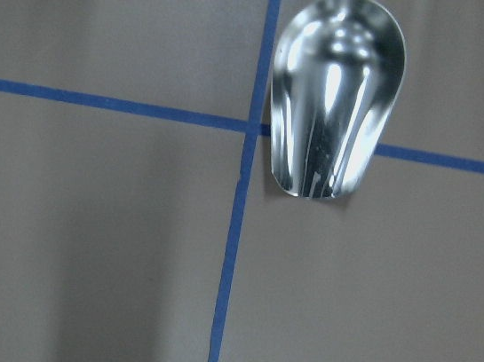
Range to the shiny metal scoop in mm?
About 302 mm from the camera.
